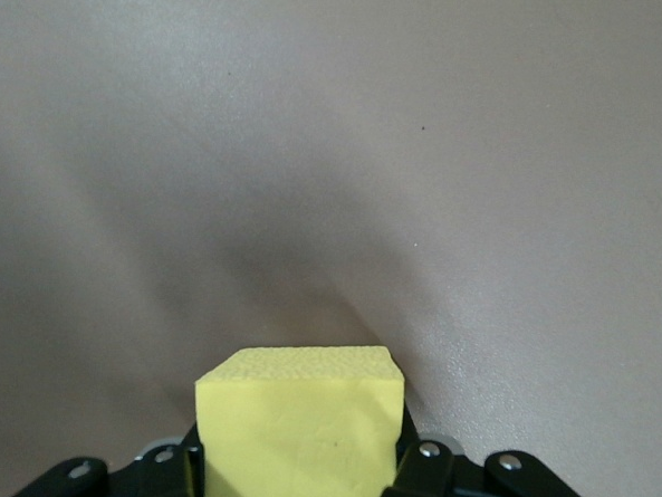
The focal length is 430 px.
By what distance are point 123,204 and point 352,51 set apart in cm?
12.2

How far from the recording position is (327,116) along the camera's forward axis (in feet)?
0.62

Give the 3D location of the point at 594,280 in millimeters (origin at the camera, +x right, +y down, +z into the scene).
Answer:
(109, 13, 175)

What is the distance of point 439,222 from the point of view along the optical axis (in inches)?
7.15

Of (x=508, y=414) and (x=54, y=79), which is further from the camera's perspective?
(x=54, y=79)

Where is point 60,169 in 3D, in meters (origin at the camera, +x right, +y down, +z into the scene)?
(-0.122, -0.036, 0.195)

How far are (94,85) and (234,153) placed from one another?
0.245 ft

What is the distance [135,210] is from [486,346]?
0.527ft

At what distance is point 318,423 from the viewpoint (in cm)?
12.1

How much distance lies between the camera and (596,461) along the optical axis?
168mm

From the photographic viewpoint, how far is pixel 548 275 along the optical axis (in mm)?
176

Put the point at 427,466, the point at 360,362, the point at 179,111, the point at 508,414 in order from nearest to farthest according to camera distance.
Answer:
1. the point at 427,466
2. the point at 360,362
3. the point at 508,414
4. the point at 179,111

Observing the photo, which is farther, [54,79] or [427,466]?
[54,79]

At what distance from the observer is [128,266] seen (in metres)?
0.19

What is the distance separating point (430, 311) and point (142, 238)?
0.13m

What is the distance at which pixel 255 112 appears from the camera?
0.19 metres

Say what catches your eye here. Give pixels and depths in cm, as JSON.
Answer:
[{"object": "yellow block", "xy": [301, 423], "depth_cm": 12.1}]

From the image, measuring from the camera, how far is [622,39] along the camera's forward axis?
18.5 centimetres
